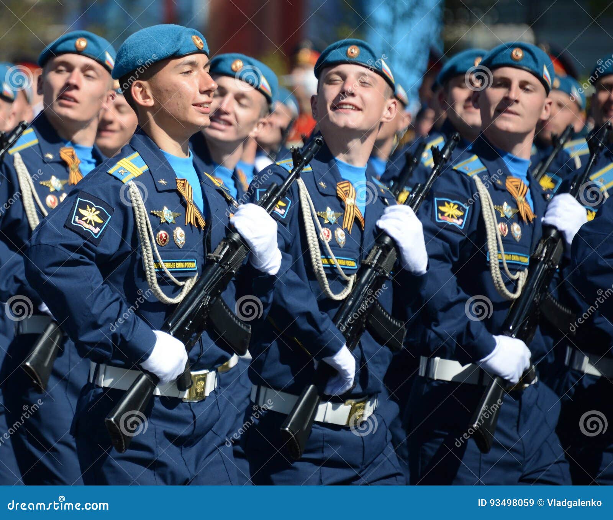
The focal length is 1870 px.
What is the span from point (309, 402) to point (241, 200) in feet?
4.54

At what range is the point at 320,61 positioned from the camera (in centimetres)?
940

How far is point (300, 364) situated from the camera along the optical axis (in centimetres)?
840

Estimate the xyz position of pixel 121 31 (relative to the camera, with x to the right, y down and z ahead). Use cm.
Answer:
(-294, -362, 2966)

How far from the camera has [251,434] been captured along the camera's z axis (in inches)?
335

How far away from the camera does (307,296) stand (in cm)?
815

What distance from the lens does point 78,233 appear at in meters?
6.95

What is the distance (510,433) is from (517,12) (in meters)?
20.8

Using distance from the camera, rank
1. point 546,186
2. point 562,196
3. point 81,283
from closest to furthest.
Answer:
point 81,283
point 562,196
point 546,186

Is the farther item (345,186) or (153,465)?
(345,186)

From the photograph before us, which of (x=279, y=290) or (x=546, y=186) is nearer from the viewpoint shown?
(x=279, y=290)

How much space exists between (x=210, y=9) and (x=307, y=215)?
26.1m

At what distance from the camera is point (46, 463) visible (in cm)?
950

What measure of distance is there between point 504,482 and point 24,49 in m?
21.8

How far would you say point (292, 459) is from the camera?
327 inches

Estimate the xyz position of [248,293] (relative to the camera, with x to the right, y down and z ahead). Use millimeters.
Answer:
(-261, 150, 8336)

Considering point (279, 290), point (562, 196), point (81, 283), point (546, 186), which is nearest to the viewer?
point (81, 283)

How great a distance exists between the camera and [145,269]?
7.35 metres

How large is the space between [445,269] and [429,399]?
27.0 inches

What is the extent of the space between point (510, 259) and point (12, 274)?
2689 mm

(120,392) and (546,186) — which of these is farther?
(546,186)

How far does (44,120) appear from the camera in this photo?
11.2 metres

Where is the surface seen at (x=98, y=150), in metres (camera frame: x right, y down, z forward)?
(-1.31, -0.69, 11.77)
